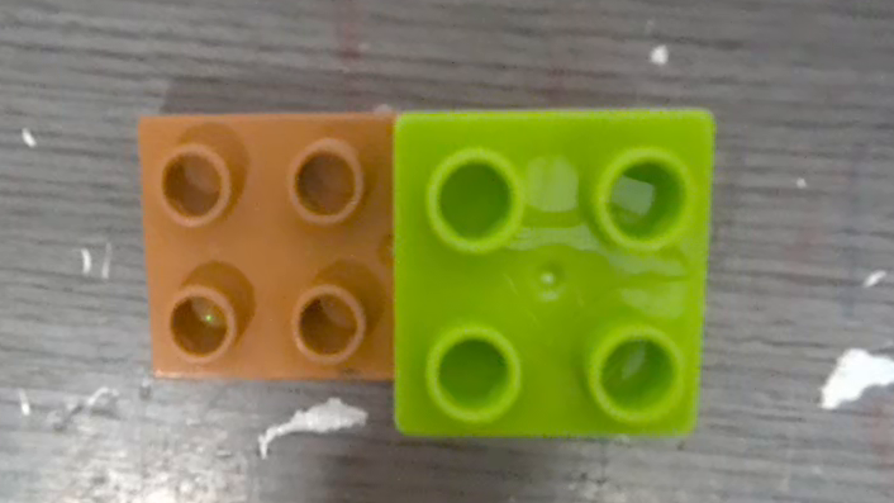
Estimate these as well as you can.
- To tow the tan square brick at (264, 246) further from the centre of the photo, which side of it should the rope be tied to, left or right?
- Left.
- Imagine showing someone this image flipped left-to-right; which object would they see farther left, the lime green square brick at (555, 267) or the tan square brick at (264, 246)?
- The lime green square brick.
